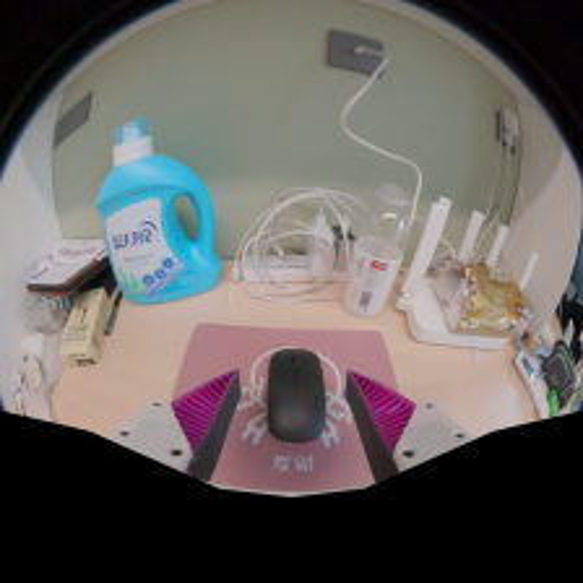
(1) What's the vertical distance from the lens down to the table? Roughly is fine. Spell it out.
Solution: Twenty-four centimetres.
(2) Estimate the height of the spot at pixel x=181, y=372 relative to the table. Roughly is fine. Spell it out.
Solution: Zero centimetres.
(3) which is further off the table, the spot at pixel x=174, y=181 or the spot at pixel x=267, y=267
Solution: The spot at pixel x=174, y=181.
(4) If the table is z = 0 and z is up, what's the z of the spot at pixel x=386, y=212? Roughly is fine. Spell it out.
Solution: Sixteen centimetres.
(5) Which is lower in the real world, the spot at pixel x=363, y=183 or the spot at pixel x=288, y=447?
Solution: The spot at pixel x=288, y=447.
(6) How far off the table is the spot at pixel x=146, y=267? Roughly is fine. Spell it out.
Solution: Seven centimetres.
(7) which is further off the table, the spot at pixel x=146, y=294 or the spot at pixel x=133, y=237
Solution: The spot at pixel x=133, y=237.
